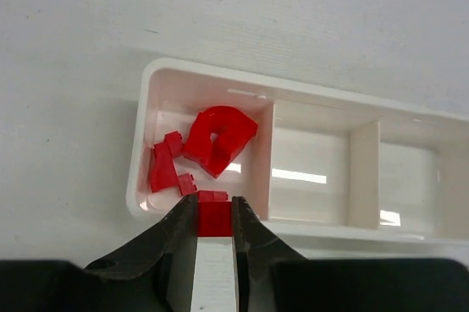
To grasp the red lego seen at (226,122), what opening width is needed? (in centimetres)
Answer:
Approximately 3.9 cm
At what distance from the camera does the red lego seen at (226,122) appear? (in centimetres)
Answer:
Approximately 24.0 cm
